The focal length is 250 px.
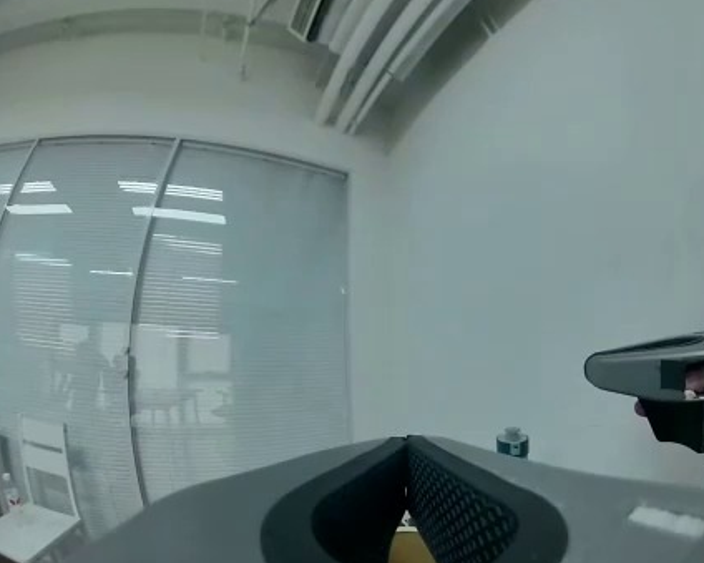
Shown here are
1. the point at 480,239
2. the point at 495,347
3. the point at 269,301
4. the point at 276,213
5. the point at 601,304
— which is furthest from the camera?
the point at 276,213

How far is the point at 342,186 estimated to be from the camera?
164.9cm

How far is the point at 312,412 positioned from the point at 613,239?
4.591 ft

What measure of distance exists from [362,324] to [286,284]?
0.462m

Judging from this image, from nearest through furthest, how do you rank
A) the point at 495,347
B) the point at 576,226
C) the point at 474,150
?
the point at 576,226 → the point at 495,347 → the point at 474,150

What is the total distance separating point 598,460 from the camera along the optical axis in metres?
0.349

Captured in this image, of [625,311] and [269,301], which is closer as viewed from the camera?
[625,311]

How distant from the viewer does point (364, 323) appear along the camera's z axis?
1391mm

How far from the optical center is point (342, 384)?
4.195 feet

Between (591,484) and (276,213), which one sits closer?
(591,484)

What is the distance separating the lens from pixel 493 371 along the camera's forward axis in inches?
28.74

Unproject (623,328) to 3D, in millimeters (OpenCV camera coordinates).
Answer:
(650, 99, 384)

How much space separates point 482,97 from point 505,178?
1.725 ft

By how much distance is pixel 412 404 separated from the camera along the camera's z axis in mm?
1110

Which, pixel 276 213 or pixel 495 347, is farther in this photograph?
pixel 276 213

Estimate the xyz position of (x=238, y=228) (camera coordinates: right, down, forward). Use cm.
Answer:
(-61.1, -28.7, 133.9)

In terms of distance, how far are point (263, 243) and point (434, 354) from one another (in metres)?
1.043

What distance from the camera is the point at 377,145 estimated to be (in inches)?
72.17

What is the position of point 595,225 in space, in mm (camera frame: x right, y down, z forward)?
(648, -178, 486)

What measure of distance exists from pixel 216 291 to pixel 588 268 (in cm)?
148.2

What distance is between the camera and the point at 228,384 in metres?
1.105

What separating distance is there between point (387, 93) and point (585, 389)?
2.411 meters

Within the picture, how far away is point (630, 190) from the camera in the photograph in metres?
0.395
